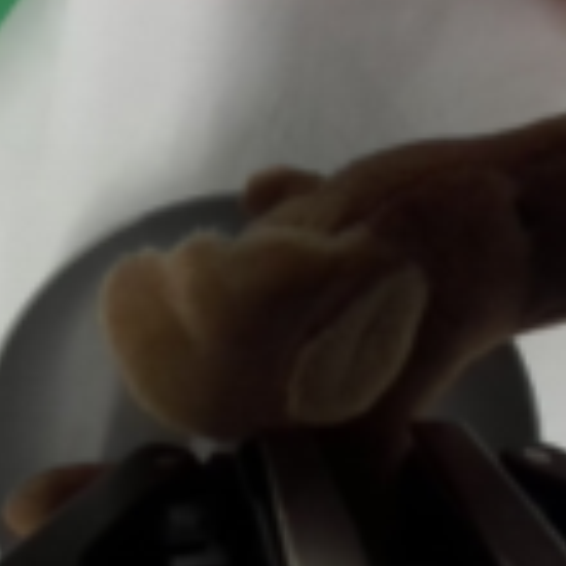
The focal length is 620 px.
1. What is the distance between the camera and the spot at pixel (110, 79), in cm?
22.9cm
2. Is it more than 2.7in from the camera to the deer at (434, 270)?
Yes
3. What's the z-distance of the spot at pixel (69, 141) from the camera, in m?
0.231m
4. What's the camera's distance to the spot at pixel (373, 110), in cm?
24.1cm
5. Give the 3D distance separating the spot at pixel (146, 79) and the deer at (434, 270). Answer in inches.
6.0in
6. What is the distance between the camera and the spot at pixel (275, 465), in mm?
105mm
